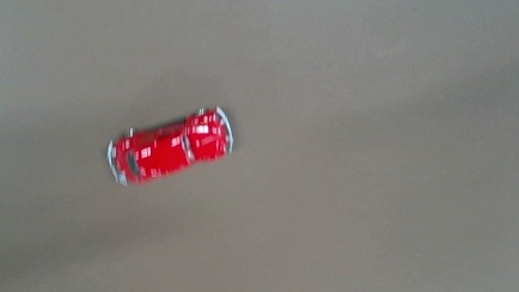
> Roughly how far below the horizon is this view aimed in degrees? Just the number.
72
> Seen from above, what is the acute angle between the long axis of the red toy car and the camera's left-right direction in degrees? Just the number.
18
